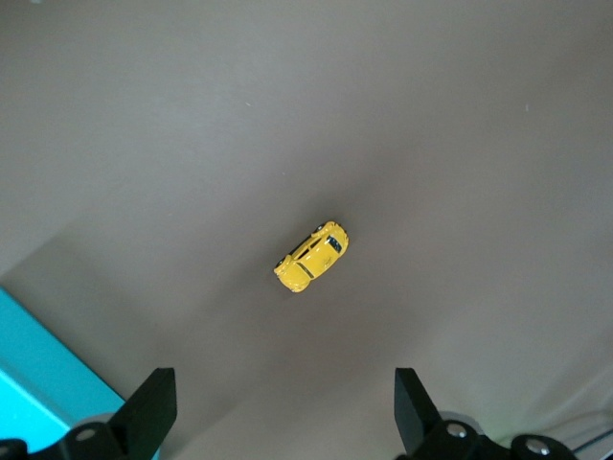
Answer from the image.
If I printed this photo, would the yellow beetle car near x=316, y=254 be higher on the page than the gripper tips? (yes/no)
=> yes
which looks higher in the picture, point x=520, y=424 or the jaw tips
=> the jaw tips
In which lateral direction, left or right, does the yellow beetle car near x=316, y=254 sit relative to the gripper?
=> right
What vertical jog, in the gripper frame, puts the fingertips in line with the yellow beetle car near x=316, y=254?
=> up by 1.0cm
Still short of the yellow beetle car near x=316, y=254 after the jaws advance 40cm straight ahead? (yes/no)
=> no
